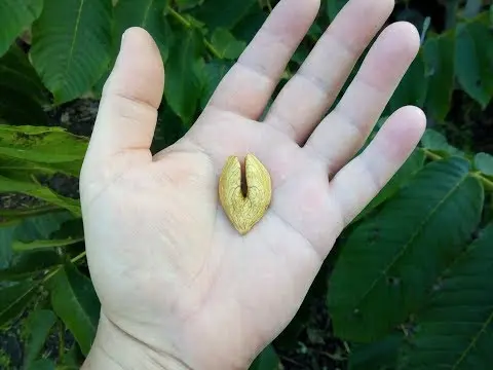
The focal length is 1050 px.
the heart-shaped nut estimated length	37 mm.
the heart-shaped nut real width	25 mm.
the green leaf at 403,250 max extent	106 mm.
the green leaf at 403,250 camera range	512 mm.
